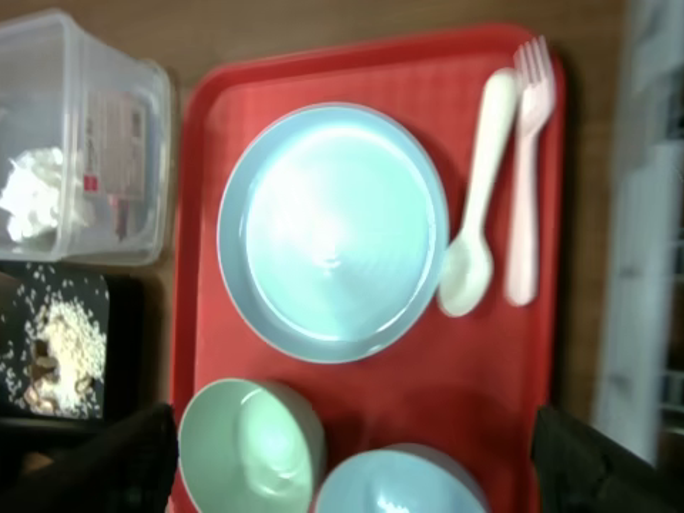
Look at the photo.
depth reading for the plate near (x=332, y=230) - 34.9 cm
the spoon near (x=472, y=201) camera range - 29.4 cm
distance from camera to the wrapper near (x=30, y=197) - 45.8 cm
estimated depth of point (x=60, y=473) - 6.4 cm
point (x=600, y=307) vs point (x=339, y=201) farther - Point (x=339, y=201)
